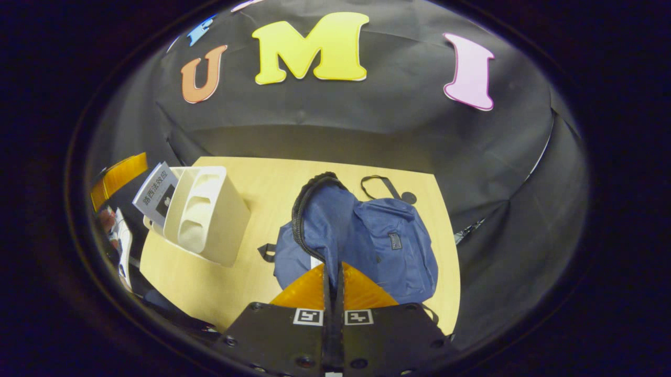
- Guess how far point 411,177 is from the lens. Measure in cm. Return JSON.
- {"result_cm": 57.8}
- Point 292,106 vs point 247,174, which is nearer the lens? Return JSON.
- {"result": "point 292,106"}
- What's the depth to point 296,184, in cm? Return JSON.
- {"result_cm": 54.8}
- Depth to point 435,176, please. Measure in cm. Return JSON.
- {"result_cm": 58.3}
